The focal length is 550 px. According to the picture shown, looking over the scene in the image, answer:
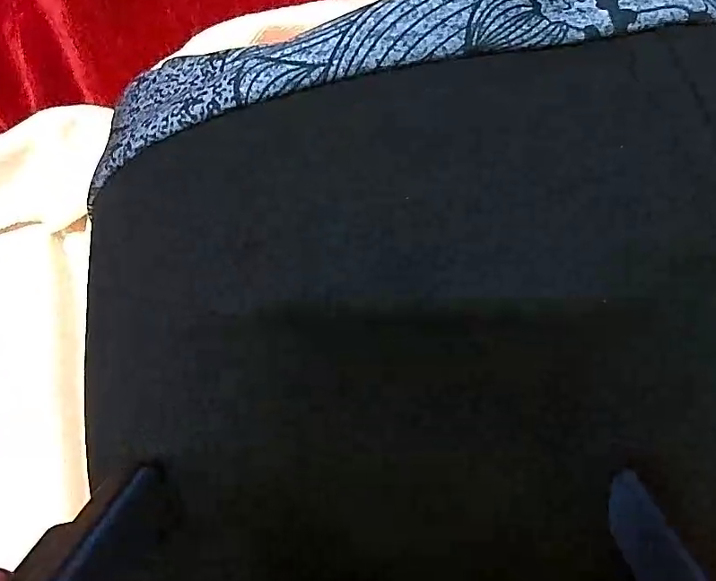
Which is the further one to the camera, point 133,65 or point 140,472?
point 133,65

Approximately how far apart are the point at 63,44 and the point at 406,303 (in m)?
0.213

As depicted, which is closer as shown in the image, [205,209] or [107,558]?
[107,558]

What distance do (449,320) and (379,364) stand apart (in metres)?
0.017

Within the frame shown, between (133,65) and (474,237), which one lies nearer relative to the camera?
(474,237)

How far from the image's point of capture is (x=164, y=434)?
118mm

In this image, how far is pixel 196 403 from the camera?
0.118 meters

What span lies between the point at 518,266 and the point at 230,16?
7.01 inches

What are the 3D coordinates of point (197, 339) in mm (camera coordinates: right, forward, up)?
(-37, 122, -11)

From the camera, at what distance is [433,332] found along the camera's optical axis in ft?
0.373

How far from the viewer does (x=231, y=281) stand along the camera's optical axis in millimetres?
124

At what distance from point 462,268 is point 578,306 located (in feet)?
0.086

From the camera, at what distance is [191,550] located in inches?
4.30

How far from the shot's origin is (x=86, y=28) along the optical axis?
0.681 ft

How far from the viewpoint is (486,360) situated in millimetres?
110

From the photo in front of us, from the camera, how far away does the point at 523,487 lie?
10.3 centimetres

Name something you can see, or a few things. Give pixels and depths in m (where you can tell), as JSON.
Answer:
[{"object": "grey patterned waistband", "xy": [560, 2]}, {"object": "pants", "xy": [467, 325], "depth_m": 0.113}]

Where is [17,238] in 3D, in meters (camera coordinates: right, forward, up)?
(-0.182, 0.254, 0.029)
